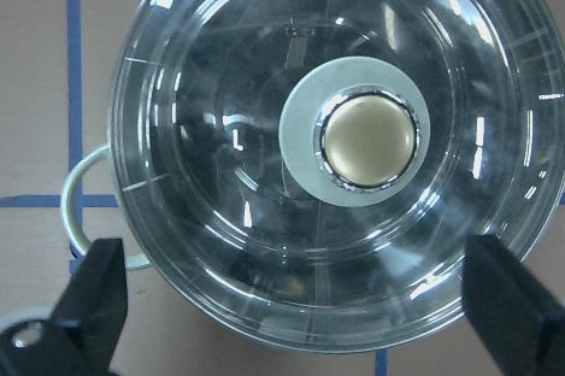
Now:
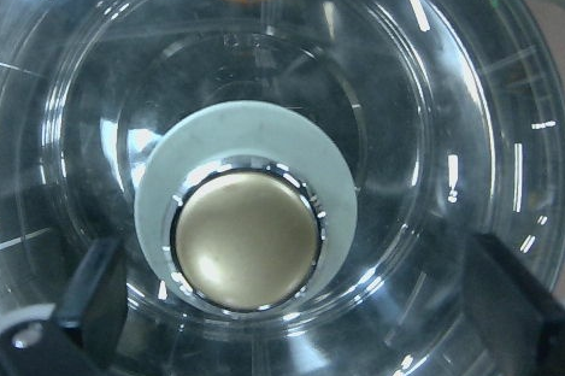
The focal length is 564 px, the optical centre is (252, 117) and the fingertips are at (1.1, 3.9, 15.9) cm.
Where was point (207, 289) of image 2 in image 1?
[346, 175]
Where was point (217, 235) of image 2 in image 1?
[352, 137]
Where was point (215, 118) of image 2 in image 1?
[335, 67]
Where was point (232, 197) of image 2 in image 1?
[361, 111]
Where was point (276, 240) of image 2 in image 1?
[391, 137]
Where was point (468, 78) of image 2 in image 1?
[495, 51]
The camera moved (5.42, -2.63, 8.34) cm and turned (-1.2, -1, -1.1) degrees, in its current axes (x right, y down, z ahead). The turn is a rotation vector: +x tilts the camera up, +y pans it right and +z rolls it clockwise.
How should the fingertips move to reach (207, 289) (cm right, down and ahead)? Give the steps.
Same point in image 1: (346, 175)
Lens distortion: small
With the camera's turn undone = (346, 175) rotated by (1.2, 1, 1.1) degrees = (355, 165)
Parallax in x = 355 - 207 = 148 px
Pixels from centre = 355 - 252 = 103 px
Depth = (focal length * move right - pixels from centre * move ahead) / parallax = (564 * 5.42 - 103 * 8.34) / 148 = (3056.88 - 859.02) / 148 = 2197.86 / 148 = 14.9 cm
Right of the camera = (x - centre x) * depth / focal length = (207 - 252) * 14.9 / 564 = -1.2 cm
Down from the camera = (y - centre y) * depth / focal length = (289 - 117) * 14.9 / 564 = 4.5 cm
Offset = (right, down, depth) - fingertips = (-1.2, 4.5, 14.9) - (1.1, 3.9, 15.9) = (-2.3, 0.6, -1.0) cm
Between the fingers? maybe
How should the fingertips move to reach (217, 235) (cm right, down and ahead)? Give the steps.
Same point in image 1: (352, 137)
Lens distortion: small
With the camera's turn undone = (352, 137) rotated by (1.2, 1, 1.1) degrees = (362, 127)
Parallax in x = 362 - 217 = 145 px
Pixels from centre = 362 - 252 = 110 px
Depth = (focal length * move right - pixels from centre * move ahead) / parallax = (564 * 5.42 - 110 * 8.34) / 145 = (3056.88 - 917.4) / 145 = 2139.48 / 145 = 14.8 cm
Right of the camera = (x - centre x) * depth / focal length = (217 - 252) * 14.8 / 564 = -0.9 cm
Down from the camera = (y - centre y) * depth / focal length = (235 - 117) * 14.8 / 564 = 3.1 cm
Offset = (right, down, depth) - fingertips = (-0.9, 3.1, 14.8) - (1.1, 3.9, 15.9) = (-2.0, -0.8, -1.1) cm
Between the fingers? maybe
